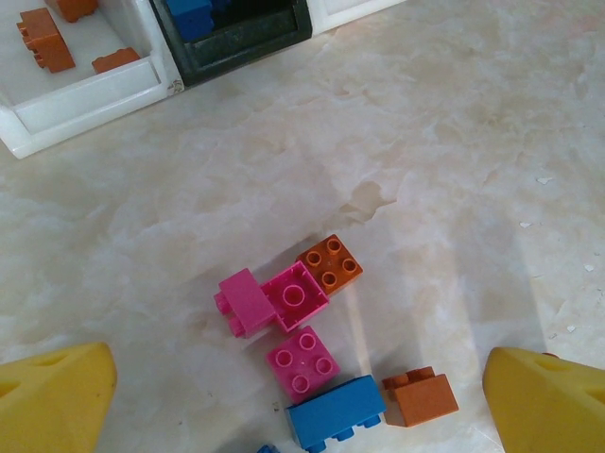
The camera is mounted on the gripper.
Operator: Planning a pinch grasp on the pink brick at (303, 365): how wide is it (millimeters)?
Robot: Around 32 millimeters, I'd say.
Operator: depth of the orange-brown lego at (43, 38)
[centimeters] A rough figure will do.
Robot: Roughly 27 centimeters.
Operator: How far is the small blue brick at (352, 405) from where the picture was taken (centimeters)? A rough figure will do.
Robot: The small blue brick at (352, 405) sits about 19 centimeters away.
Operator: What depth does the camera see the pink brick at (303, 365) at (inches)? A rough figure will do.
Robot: The camera is 8 inches from the pink brick at (303, 365).
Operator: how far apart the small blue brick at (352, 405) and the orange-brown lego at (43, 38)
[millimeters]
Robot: Estimated: 326 millimeters.
